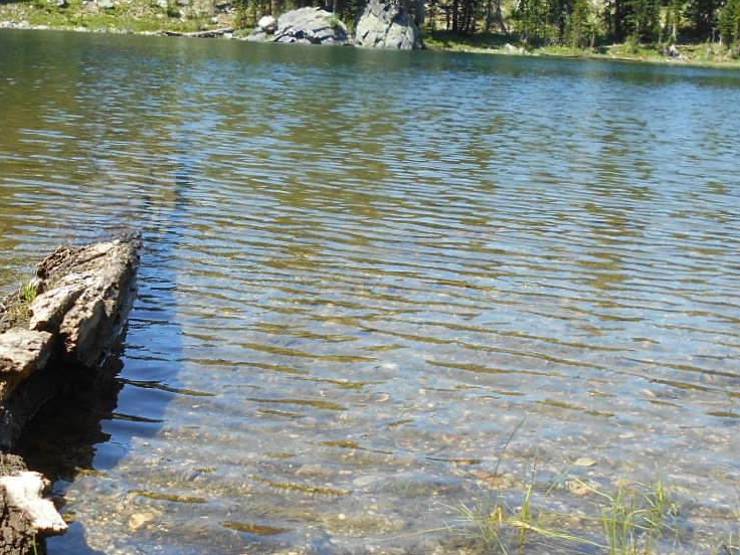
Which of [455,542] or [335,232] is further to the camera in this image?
[335,232]

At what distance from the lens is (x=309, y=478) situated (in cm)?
558

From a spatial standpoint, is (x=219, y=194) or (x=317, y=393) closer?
(x=317, y=393)

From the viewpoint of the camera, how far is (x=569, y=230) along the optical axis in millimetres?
13706

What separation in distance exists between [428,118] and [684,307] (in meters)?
19.4

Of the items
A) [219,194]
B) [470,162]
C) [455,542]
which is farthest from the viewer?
[470,162]

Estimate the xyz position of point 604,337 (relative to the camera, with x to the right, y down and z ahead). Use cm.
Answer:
(219, 58, 881)

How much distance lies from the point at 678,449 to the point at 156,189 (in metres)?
10.4

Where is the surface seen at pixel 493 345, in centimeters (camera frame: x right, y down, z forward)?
(110, 63, 838)

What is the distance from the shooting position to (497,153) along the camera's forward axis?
2199cm

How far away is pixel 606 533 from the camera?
5146 millimetres

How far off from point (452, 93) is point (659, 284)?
94.0ft

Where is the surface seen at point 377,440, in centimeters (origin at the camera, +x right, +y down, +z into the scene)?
(4, 112, 620)

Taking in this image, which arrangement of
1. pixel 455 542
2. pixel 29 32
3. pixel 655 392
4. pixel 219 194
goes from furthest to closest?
pixel 29 32
pixel 219 194
pixel 655 392
pixel 455 542

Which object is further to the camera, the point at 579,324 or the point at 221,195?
the point at 221,195

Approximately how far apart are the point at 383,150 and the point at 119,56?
28.7 m

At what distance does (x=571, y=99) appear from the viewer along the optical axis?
39.3 metres

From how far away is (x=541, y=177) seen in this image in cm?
1881

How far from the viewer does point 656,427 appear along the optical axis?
22.0ft

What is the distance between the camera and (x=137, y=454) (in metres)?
5.72

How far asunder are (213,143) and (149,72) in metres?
18.7

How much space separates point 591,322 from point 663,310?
1.07m

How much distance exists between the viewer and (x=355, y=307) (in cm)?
927
